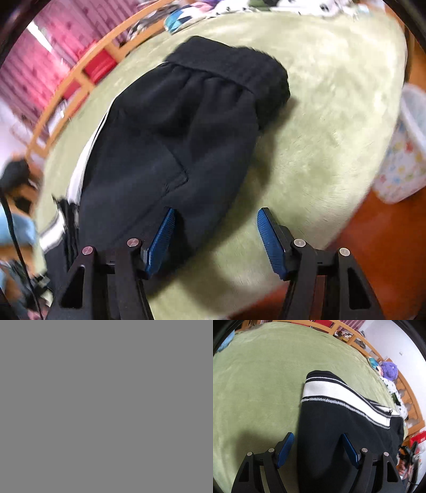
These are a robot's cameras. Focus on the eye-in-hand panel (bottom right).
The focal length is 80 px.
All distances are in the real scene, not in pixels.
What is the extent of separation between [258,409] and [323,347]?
16.11 inches

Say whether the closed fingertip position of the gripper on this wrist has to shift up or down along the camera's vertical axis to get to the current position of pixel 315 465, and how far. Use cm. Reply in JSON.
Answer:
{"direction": "down", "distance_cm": 3.1}

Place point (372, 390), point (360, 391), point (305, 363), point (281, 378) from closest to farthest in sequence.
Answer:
point (281, 378), point (305, 363), point (360, 391), point (372, 390)

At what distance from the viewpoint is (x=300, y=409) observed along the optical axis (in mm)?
132

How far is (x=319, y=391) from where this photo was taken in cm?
13.1

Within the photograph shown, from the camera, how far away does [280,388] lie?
13.2 centimetres

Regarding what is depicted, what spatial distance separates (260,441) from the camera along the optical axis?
3.35 inches

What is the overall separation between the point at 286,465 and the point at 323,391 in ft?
0.408

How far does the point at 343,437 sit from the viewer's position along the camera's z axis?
11.0cm

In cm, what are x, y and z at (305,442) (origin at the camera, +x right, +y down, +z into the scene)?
(-1.7, 3.9, 10.2)

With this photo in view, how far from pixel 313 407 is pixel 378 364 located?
4.117ft

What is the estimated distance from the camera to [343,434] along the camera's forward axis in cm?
11.0

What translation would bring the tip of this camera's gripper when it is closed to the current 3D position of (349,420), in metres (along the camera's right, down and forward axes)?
(0.056, -0.020, 0.007)

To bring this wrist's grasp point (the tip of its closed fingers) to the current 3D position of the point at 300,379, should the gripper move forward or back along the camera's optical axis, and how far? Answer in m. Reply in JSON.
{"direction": "forward", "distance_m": 0.031}

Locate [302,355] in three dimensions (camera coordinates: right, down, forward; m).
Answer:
(-0.050, -0.181, 0.211)

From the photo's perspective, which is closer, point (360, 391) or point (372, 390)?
point (360, 391)

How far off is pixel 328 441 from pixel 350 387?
0.661 ft

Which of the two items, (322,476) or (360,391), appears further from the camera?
(360,391)

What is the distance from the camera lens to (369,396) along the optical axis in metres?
0.287

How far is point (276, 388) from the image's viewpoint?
0.128 metres

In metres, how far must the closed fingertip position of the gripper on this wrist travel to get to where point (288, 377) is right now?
0.123

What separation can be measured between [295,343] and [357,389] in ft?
0.993

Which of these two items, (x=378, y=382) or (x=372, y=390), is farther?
(x=378, y=382)

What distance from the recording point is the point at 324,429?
0.110 metres

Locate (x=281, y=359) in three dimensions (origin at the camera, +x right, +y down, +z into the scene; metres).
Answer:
(-0.094, -0.137, 0.167)

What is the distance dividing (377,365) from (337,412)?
115.8 centimetres

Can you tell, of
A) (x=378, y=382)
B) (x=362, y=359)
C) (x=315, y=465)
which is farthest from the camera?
(x=362, y=359)
